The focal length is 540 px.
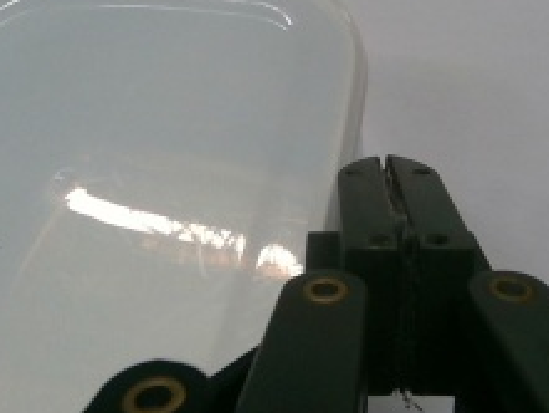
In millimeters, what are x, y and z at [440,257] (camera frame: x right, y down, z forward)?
(24, 7, 76)

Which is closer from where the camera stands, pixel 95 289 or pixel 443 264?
pixel 443 264

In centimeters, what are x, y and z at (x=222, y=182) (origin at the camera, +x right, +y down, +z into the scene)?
(-1.7, -0.8, 18.6)

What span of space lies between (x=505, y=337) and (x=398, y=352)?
0.023 metres

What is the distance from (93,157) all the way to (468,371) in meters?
0.161

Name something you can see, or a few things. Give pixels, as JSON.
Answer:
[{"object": "clear rectangular lidded plastic container", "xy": [95, 210]}]

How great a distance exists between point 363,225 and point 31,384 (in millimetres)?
123

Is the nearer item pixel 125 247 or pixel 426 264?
pixel 426 264

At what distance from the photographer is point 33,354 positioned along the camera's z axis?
0.565ft

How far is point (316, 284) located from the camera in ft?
0.245

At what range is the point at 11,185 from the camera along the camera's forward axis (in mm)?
204

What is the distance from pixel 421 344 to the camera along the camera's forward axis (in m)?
0.077

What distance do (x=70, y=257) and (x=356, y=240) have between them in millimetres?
131

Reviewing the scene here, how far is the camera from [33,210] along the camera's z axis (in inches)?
7.78

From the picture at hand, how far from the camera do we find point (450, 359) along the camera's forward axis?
76 mm

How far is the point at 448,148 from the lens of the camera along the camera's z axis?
17.8cm

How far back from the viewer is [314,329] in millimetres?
65

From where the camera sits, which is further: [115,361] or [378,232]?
[115,361]
